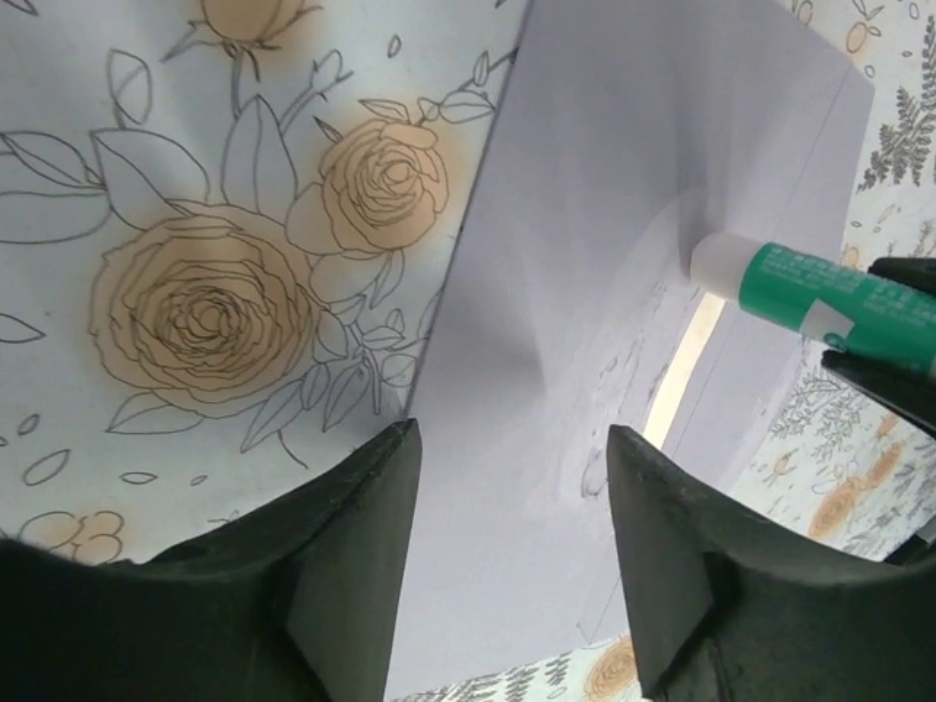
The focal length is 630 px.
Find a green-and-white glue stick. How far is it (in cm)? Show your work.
Location: (884, 322)
Edge pixels: (844, 350), (869, 275)
Span in the image = sqrt((869 - 844)^2 + (350 - 275)^2) = 79 px
Physical span ≈ 1.8 cm
Depth = focal length * physical span / span in the image = 630 * 1.8 / 79 = 14.4 cm
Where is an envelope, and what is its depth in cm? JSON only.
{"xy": [677, 132], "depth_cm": 15.8}
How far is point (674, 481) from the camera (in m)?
0.103
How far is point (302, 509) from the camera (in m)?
0.091
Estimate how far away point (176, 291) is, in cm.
11.1
